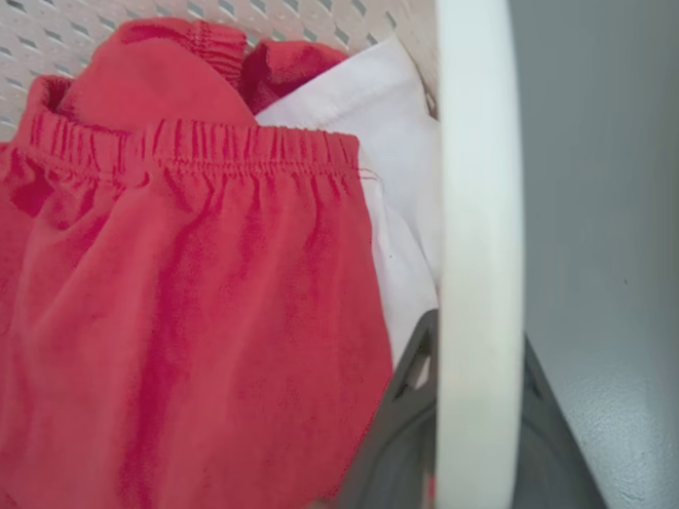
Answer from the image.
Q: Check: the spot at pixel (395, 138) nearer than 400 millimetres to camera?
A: yes
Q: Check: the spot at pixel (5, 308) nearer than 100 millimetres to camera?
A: no
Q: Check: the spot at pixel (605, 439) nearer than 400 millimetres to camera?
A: yes
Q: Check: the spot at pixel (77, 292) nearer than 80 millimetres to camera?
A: no
